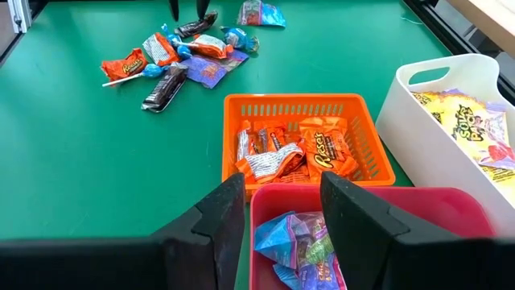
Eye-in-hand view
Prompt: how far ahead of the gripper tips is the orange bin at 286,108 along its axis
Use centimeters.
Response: 19.4 cm

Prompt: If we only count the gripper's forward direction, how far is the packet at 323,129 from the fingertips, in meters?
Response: 0.176 m

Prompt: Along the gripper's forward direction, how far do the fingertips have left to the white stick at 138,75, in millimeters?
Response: 279 mm

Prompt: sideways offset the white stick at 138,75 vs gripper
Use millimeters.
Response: Left 176 mm

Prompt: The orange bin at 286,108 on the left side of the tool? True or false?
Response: False

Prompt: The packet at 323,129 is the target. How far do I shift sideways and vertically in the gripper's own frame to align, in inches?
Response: Right 2.4 in, down 1.1 in

